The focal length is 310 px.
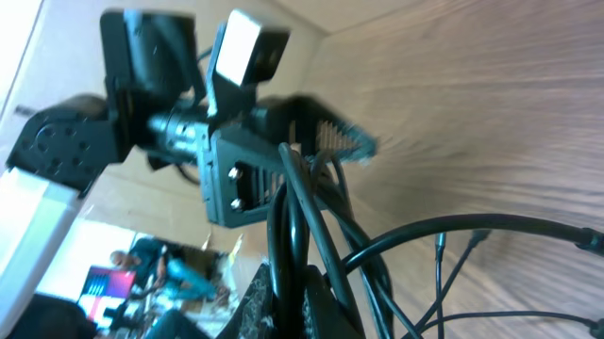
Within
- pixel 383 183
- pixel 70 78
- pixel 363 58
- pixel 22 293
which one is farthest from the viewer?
pixel 70 78

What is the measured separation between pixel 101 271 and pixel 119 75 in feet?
9.927

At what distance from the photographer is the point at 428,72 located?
486 mm

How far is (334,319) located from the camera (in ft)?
0.201

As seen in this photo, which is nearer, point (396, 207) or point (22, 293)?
point (22, 293)

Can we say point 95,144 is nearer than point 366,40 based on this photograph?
Yes

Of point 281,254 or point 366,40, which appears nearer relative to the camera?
point 281,254

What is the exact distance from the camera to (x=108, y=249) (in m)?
3.630

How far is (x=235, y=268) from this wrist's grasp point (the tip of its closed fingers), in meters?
0.940

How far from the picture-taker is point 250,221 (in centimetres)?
19.6

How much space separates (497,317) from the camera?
29.2 centimetres

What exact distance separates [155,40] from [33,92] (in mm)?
739

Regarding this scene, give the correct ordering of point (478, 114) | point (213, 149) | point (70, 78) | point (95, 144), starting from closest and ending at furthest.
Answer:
point (213, 149) → point (95, 144) → point (478, 114) → point (70, 78)

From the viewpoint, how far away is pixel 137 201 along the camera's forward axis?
88.0cm

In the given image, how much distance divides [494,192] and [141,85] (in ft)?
1.194

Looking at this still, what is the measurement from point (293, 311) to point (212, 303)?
389.9 centimetres

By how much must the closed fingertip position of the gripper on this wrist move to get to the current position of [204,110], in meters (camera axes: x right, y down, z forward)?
(-0.074, -0.080, 0.145)

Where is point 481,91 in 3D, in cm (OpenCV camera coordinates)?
(23.3, -9.8, 38.8)

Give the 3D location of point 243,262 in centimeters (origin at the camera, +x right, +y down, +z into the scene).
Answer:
(-16.7, 28.4, 92.0)

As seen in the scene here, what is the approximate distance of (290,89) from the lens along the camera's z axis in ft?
3.186

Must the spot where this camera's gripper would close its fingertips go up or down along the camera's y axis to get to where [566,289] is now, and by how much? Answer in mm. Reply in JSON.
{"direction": "down", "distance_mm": 67}

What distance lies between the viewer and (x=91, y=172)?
242 mm

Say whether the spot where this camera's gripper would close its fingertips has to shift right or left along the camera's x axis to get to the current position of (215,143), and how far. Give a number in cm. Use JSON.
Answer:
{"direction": "left", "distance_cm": 4.8}

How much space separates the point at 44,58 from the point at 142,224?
0.486 m

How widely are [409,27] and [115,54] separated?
0.514m

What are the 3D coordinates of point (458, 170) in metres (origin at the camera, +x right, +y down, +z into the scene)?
(0.198, 0.004, 0.381)

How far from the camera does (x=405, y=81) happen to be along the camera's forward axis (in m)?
0.530
